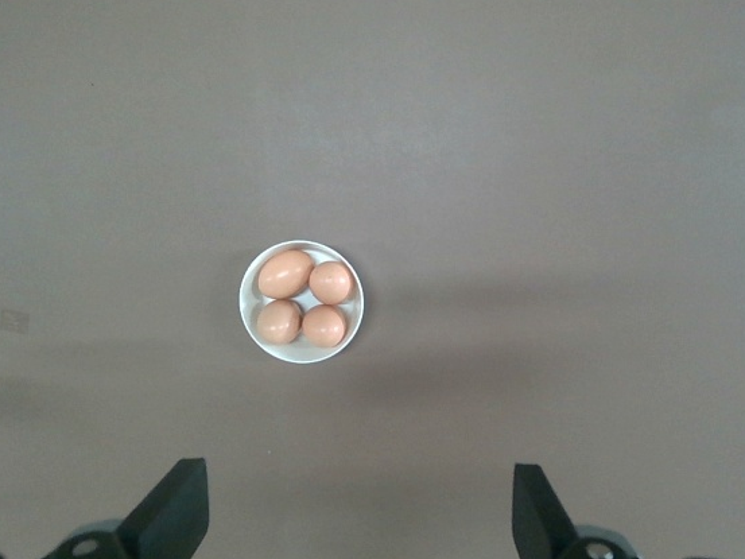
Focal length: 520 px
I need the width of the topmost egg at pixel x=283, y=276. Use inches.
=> 2.3in
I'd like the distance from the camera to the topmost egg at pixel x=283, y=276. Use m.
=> 0.505m
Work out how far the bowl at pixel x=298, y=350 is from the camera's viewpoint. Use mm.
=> 517mm
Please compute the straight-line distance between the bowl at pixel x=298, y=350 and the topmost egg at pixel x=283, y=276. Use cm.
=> 7.5cm
